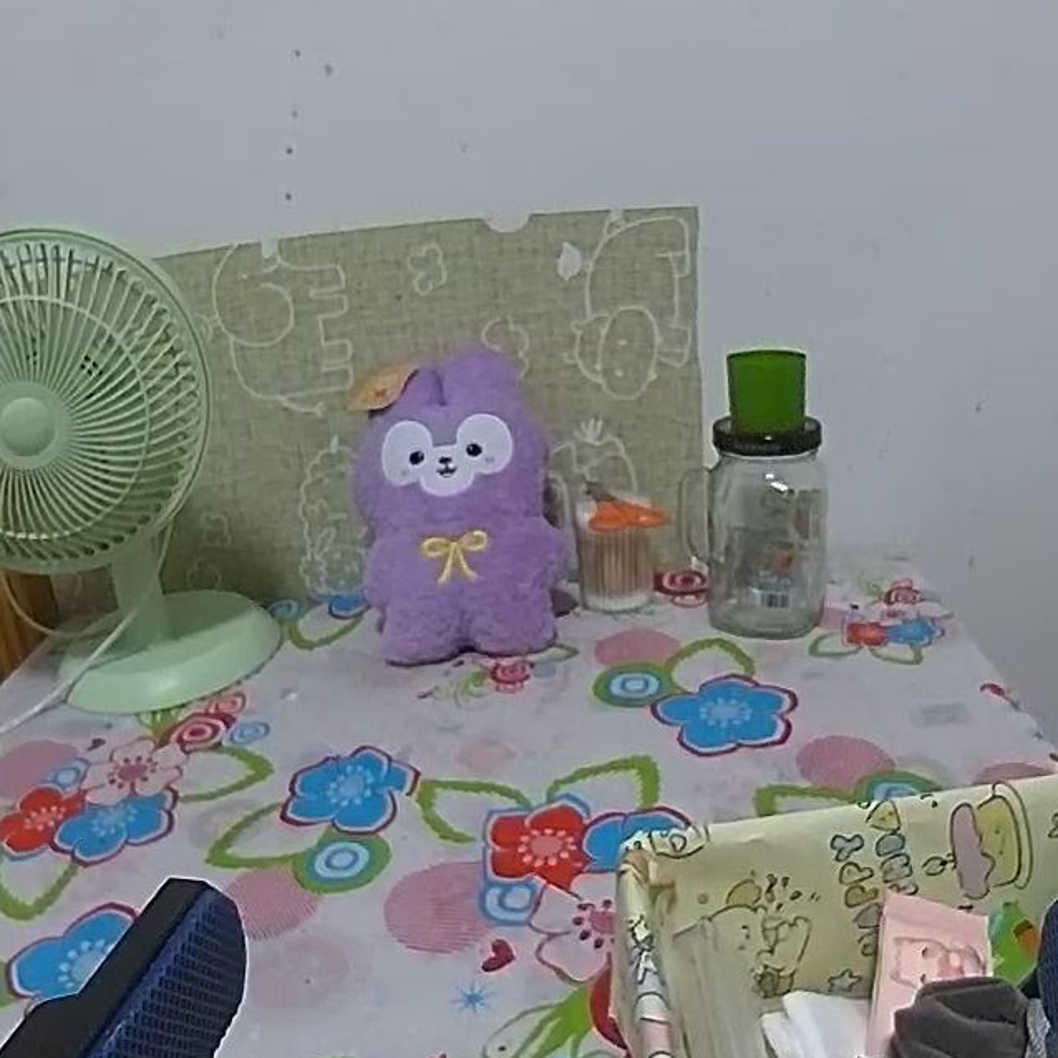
<question>Taking min over x of the image's centre point and the pink packet located at 927,941, which would be picked, the object or the centre?</question>
<answer>the centre</answer>
<question>Suppose a straight sweep across the picture passes the purple plush bunny located at 448,478 and then the pink packet located at 927,941. Does it end on the left or right side?</question>
<answer>right</answer>
<question>In 'the pink packet located at 927,941 is ___ the camera than the purple plush bunny located at 448,478', which phrase, farther from or closer to, would make the sentence wrong?</question>
<answer>farther from</answer>
<question>Under the rule 'ignore the pink packet located at 927,941 unless it is the nearer of it and the purple plush bunny located at 448,478 to the lens', is the pink packet located at 927,941 ignored?</question>
<answer>no</answer>
